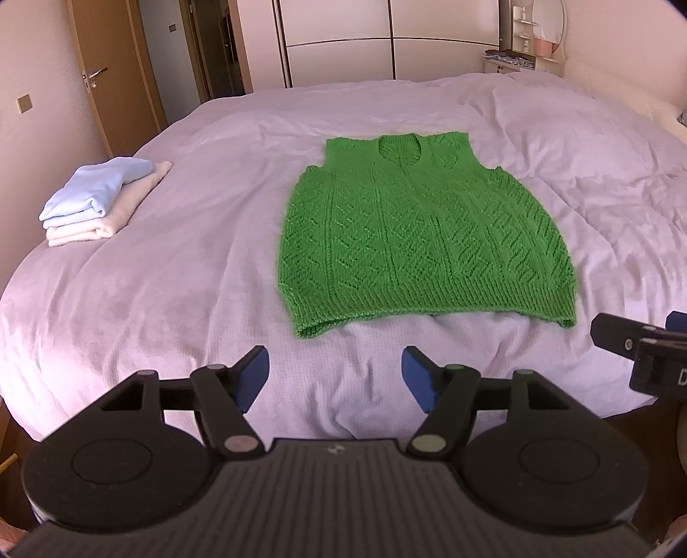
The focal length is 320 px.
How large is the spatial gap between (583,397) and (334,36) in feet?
7.548

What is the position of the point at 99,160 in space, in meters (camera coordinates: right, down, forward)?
(-1.462, -0.716, 1.466)

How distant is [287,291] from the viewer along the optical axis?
346mm

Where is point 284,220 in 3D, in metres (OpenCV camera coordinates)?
(-0.080, -0.084, 0.465)

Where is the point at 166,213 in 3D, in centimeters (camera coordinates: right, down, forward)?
(-33.8, -12.7, 56.1)

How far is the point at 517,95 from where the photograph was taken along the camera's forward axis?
2.532 feet

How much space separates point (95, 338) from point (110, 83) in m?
1.944

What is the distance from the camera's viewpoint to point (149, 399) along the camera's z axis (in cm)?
7.4

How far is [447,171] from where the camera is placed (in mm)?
575

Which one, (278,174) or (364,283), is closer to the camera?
(364,283)

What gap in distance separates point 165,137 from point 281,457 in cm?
114.2

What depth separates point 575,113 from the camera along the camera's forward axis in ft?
2.136

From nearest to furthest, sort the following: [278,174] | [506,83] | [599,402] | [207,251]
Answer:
1. [599,402]
2. [207,251]
3. [278,174]
4. [506,83]

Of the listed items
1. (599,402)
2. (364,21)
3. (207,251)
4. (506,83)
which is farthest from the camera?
(364,21)

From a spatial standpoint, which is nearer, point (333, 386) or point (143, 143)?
point (333, 386)

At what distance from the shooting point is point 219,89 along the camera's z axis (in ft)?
10.080

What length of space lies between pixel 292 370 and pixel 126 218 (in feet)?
1.698

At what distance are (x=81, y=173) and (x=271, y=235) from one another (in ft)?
1.917

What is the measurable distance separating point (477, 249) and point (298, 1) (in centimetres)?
218.6

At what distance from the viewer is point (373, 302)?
13.01 inches

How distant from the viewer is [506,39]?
5.138 ft

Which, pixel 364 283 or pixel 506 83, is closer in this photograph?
pixel 364 283

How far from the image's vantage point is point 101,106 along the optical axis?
51.80 inches
